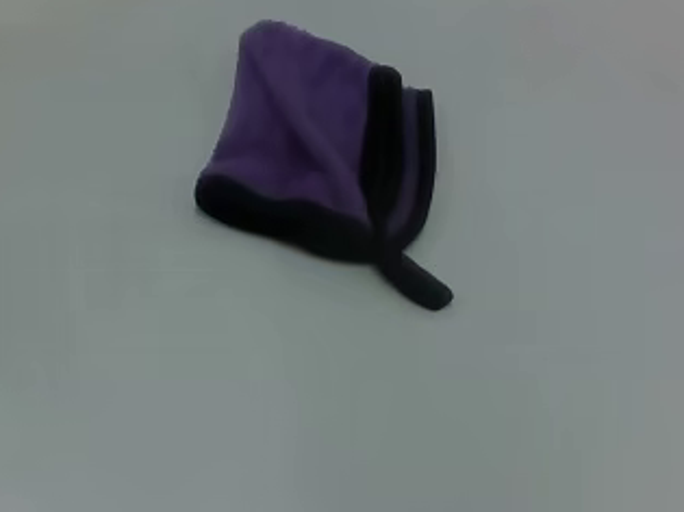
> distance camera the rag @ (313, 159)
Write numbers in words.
Five hundred ninety-nine millimetres
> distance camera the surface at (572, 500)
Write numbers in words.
Five hundred thirty-three millimetres
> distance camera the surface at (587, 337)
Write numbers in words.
Five hundred eighty-one millimetres
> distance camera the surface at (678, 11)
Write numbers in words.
Seven hundred seven millimetres
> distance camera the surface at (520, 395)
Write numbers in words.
Five hundred sixty millimetres
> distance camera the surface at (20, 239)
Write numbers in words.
Five hundred eighty-three millimetres
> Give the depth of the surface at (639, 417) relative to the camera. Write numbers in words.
Five hundred fifty-nine millimetres
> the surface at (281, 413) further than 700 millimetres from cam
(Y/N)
N
